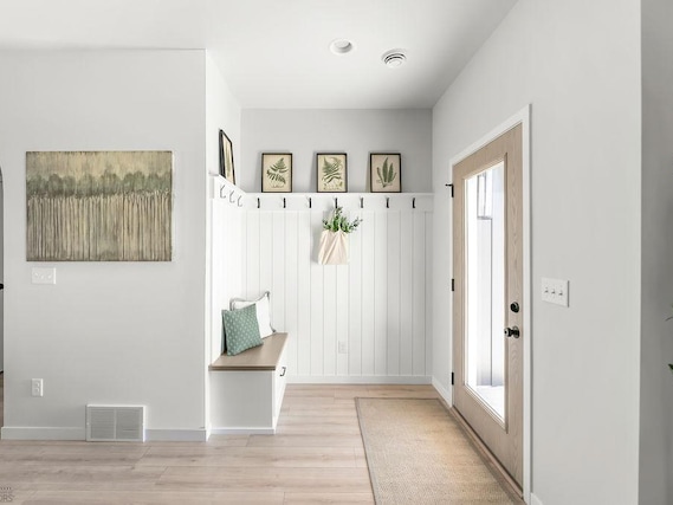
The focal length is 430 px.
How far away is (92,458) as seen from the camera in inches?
101

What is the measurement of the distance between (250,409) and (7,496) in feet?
4.46

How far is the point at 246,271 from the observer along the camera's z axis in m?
3.95

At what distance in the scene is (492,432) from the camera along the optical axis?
2652 millimetres

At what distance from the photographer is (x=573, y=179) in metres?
1.82

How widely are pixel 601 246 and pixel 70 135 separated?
3077 mm

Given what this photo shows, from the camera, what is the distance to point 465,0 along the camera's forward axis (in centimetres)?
229

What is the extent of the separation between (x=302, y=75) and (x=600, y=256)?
245 cm

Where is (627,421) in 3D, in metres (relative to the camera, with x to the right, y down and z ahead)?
(0.99, 0.58, 1.51)

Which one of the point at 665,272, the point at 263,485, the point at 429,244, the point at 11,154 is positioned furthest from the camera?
the point at 429,244

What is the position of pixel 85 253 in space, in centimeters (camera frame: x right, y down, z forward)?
(-165, 1, 278)

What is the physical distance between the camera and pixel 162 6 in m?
2.33

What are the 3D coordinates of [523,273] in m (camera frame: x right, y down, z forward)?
(0.95, 0.11, 2.23)

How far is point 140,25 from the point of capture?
251 cm

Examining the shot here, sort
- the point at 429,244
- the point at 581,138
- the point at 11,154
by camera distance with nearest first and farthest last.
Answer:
the point at 581,138
the point at 11,154
the point at 429,244

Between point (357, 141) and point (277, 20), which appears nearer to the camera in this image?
point (277, 20)

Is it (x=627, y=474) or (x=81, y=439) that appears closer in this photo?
(x=627, y=474)

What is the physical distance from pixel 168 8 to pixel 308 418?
9.27ft

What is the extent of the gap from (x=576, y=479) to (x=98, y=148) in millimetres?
3186

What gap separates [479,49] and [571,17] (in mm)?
1070

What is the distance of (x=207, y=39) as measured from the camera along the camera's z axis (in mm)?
2706

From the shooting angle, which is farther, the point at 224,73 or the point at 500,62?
the point at 224,73

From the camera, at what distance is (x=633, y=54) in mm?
1475
